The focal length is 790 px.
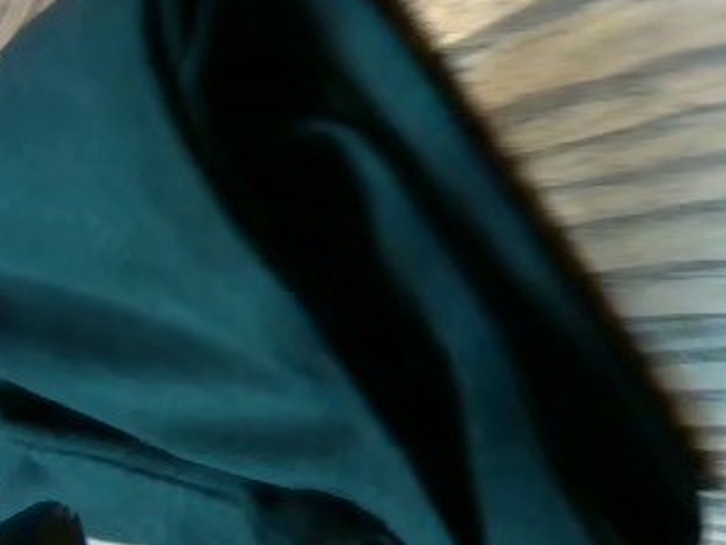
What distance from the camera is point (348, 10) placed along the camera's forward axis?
3.65 inches

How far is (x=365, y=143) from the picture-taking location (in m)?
0.099

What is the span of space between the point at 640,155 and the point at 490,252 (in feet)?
0.080

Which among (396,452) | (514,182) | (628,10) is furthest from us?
(396,452)

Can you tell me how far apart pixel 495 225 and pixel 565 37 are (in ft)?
0.085

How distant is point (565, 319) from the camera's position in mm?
97

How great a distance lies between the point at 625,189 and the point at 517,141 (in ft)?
0.046

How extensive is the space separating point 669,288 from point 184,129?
2.56 inches

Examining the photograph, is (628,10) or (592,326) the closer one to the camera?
(628,10)

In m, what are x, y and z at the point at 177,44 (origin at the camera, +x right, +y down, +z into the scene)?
(-0.023, -0.029, 0.102)

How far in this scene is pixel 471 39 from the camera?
3.40 inches

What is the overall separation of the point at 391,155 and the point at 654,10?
0.038 meters

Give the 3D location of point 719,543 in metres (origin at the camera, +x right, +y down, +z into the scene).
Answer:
(0.051, 0.039, 0.107)

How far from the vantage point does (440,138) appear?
0.094 meters

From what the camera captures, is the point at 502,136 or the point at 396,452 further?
the point at 396,452

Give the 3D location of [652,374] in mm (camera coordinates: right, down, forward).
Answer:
(37, 13, 97)

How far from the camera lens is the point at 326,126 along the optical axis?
0.101 metres

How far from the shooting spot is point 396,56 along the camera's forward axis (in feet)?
0.303

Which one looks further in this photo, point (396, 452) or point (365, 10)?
point (396, 452)

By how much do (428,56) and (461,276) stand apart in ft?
0.090

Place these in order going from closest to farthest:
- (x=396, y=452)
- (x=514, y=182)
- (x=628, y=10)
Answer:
1. (x=628, y=10)
2. (x=514, y=182)
3. (x=396, y=452)

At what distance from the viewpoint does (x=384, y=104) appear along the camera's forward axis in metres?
0.097

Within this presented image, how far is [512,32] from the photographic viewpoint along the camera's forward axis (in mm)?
82
